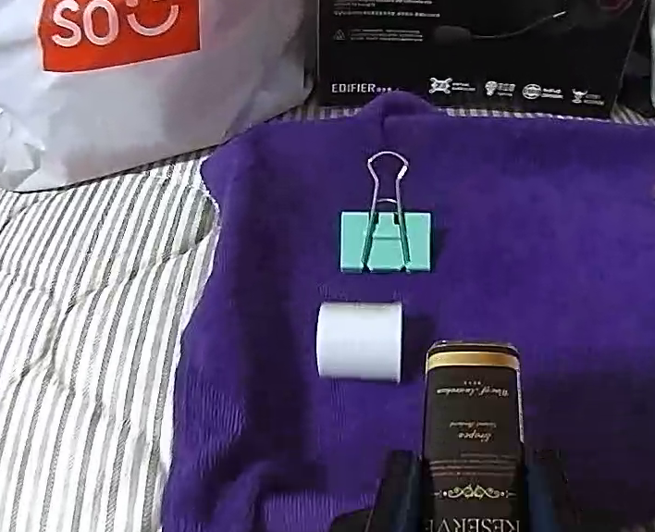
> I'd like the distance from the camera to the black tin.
103 mm.
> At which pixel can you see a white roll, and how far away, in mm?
(359, 340), 204 mm
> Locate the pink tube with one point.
I don't see the pink tube anywhere in the frame.
